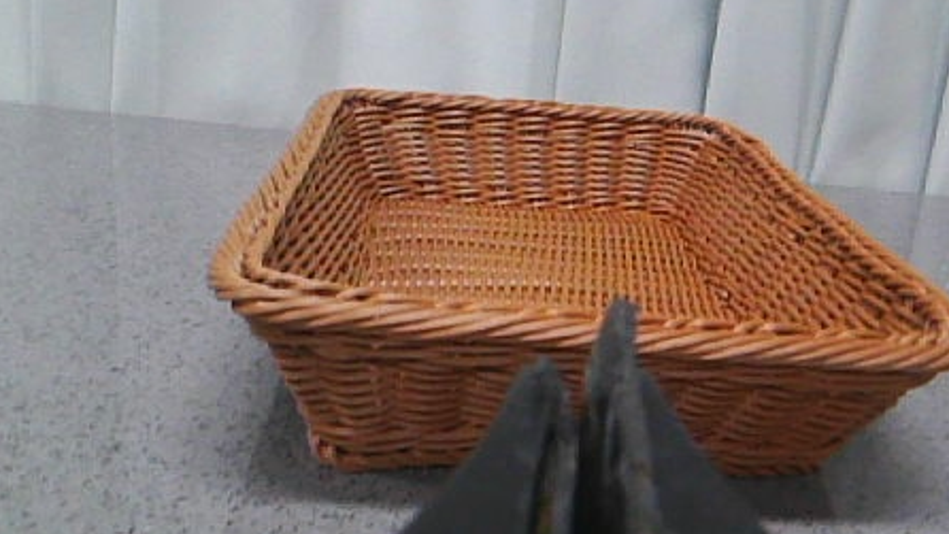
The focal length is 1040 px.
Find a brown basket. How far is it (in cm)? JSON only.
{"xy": [433, 241], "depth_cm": 52.9}
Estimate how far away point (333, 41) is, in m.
0.76
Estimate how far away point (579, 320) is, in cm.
29.9
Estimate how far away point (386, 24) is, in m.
0.76
